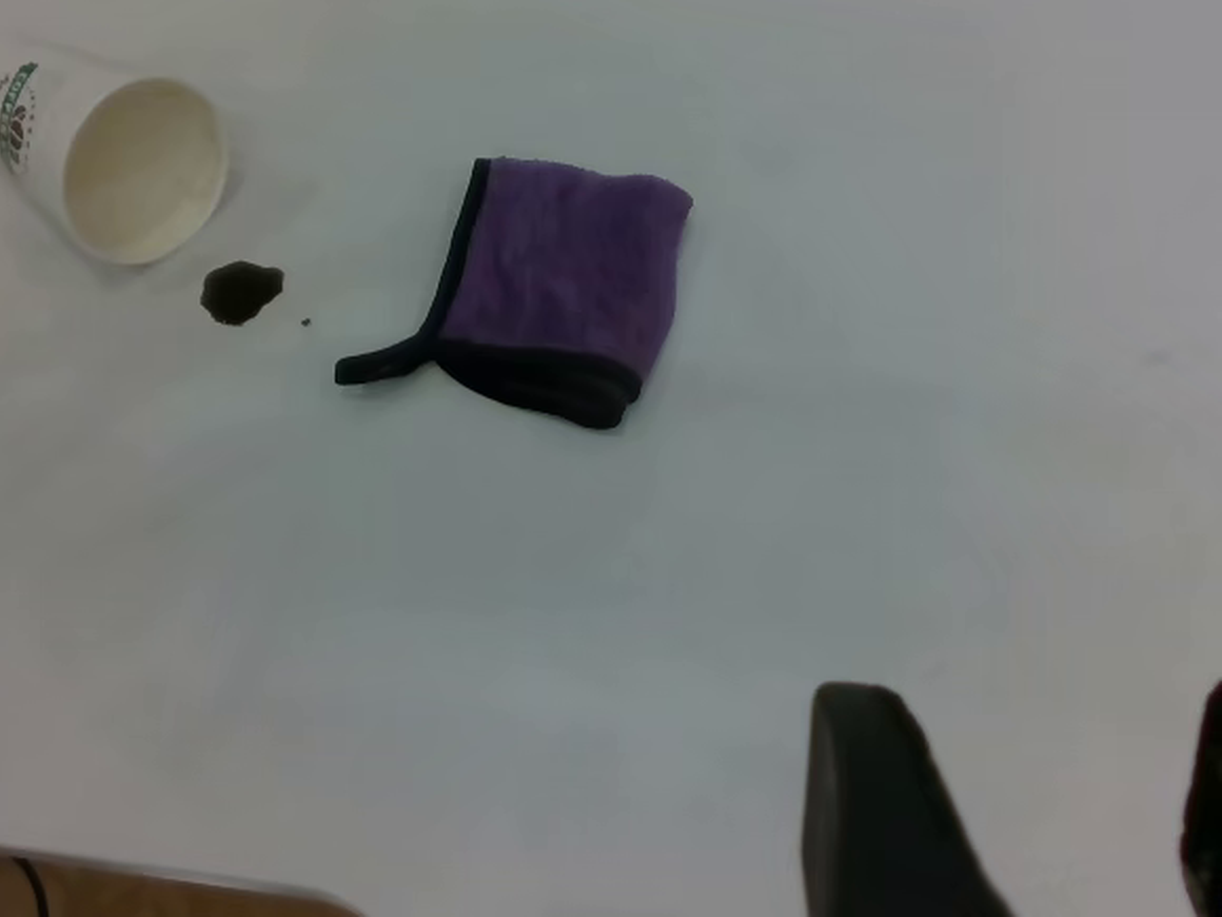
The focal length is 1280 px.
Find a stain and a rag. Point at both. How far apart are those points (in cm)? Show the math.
Stain: at (239, 294), depth ≈ 61.2 cm
Rag: at (561, 289), depth ≈ 57.8 cm
Gap across the image ≈ 15.3 cm
Depth gap = 61.2 - 57.8 = 3.4 cm
Straight-line distance = √(gap across the image² + depth gap²) = √(15.3² + 3.4²) = 15.7 cm
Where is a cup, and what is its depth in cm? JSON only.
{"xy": [106, 161], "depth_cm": 60.2}
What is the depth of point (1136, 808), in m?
0.46
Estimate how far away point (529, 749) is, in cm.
49.0
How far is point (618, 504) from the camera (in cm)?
54.0
